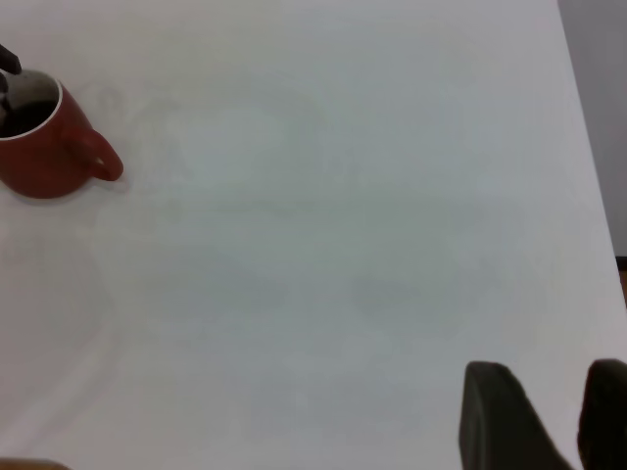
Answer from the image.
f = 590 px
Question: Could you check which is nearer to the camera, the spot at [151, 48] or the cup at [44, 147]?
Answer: the cup at [44, 147]

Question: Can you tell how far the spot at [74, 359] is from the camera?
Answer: 18.9 inches

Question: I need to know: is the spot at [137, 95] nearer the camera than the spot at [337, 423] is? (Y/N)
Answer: N

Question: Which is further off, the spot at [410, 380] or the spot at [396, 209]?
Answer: the spot at [396, 209]

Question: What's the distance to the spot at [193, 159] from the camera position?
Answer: 22.6 inches

